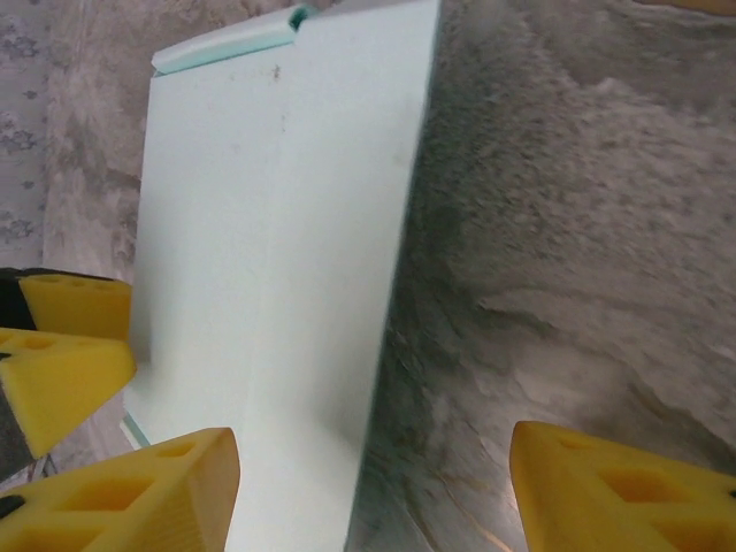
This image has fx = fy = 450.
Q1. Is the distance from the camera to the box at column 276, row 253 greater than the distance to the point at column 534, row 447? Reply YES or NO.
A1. YES.

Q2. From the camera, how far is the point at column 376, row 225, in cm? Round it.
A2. 9 centimeters.

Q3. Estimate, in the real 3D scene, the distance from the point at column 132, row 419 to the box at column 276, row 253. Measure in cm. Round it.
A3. I'd say 12 centimeters.

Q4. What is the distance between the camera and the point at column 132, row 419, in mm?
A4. Depth: 187 millimeters.

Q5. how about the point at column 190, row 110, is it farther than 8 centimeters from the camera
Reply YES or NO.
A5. YES.

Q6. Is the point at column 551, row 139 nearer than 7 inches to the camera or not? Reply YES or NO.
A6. YES.

